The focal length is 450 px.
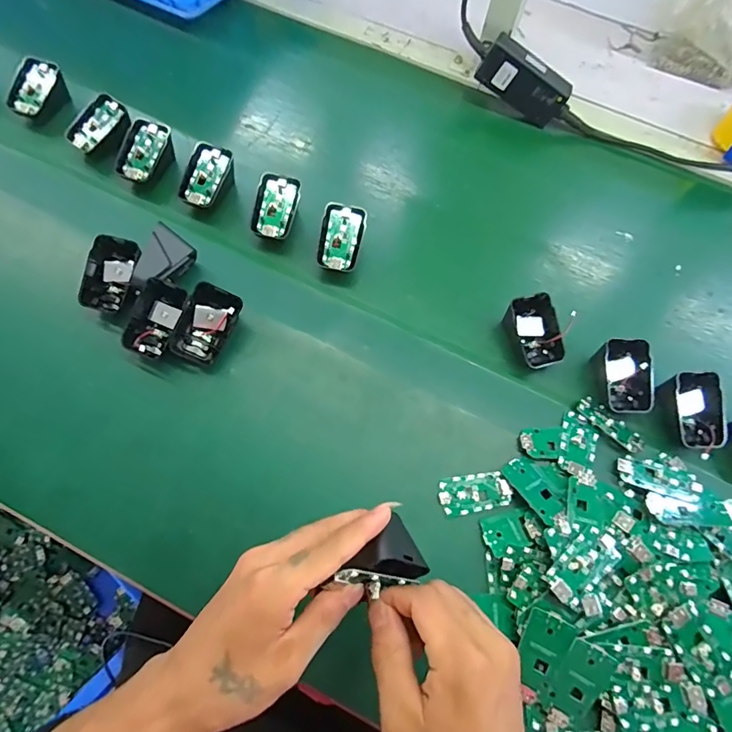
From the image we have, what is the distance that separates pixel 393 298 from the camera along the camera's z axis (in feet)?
2.710

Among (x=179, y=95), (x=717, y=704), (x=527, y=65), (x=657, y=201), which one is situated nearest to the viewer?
(x=717, y=704)

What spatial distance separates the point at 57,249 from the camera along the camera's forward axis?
1.514ft

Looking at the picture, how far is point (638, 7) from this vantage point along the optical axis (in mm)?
718

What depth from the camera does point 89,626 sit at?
638 millimetres

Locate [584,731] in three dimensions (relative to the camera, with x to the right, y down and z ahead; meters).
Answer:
(0.160, 0.268, 0.328)

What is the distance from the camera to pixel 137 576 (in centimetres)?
35.3

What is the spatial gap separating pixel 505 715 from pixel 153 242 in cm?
43.5

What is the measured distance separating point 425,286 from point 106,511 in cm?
60.9

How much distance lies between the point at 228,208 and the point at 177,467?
29.6 cm

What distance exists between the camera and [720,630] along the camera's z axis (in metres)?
0.341

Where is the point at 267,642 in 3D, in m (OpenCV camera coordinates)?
(-0.052, 0.145, 0.235)

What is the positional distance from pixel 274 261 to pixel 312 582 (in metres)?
0.352

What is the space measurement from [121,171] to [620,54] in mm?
742

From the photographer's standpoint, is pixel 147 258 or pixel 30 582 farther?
pixel 30 582

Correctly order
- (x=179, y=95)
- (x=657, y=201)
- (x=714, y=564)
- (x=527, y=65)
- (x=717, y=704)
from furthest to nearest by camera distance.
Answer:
(x=179, y=95) > (x=657, y=201) > (x=527, y=65) > (x=714, y=564) > (x=717, y=704)

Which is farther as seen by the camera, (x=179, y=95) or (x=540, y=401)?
(x=179, y=95)

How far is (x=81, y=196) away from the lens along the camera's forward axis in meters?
0.479

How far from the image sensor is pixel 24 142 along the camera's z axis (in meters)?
0.537

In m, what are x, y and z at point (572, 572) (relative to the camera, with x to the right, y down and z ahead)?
(0.157, 0.157, 0.340)

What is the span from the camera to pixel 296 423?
0.405 m

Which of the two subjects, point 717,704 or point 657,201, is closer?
point 717,704

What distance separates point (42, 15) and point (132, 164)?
528 mm
